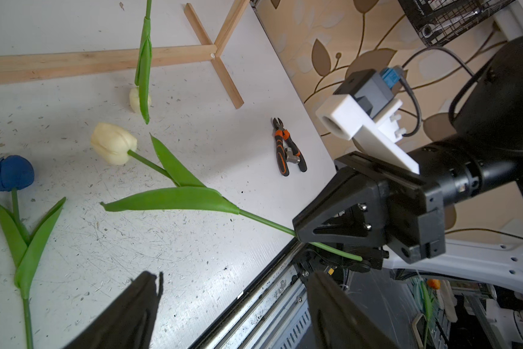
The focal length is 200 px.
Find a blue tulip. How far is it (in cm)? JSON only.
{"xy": [12, 172], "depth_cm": 24.5}
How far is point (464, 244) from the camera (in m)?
0.343
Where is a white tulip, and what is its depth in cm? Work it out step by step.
Pixel: (113, 140)
Endpoints: (102, 157), (123, 128)
Size in pixels = √((123 − 102)² + (157 − 128)²) = 36 px
Actual size ≈ 4.0 cm
Distance from the camera = focal length × actual size / size in pixels = 200 × 4.0 / 36 = 22.2 cm
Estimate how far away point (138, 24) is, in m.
0.437
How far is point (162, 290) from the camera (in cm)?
31.2
